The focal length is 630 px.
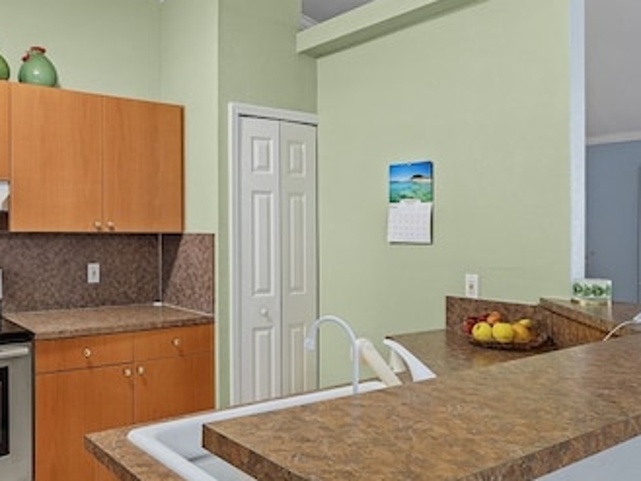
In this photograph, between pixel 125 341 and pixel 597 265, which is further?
pixel 597 265

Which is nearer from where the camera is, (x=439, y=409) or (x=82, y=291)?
(x=439, y=409)

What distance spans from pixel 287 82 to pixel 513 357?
2.02 m

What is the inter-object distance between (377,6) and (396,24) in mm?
132

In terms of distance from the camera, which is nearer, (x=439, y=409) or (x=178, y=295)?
(x=439, y=409)

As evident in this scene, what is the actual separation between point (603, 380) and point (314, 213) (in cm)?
280

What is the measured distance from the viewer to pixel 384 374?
1.47 meters

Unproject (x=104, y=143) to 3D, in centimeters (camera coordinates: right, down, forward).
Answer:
(-117, -53, 330)

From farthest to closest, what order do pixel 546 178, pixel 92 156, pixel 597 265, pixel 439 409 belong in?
pixel 597 265
pixel 92 156
pixel 546 178
pixel 439 409

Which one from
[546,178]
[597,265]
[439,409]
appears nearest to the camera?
[439,409]

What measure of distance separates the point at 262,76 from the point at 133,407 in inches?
76.2

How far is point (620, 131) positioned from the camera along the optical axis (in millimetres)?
7411

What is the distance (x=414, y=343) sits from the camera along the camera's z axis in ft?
8.91

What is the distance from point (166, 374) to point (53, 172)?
1.21 metres

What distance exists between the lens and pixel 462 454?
2.44ft

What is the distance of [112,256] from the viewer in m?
3.68

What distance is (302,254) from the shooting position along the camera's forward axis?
12.5 ft

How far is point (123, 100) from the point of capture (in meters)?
3.38

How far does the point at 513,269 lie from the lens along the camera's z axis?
2.90 m

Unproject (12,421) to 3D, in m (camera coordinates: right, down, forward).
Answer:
(-1.38, 0.82, 2.67)

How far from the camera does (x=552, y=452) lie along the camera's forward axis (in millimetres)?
794

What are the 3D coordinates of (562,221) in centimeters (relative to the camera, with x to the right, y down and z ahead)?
(95, -8, 272)

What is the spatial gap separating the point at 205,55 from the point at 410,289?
1.69 m
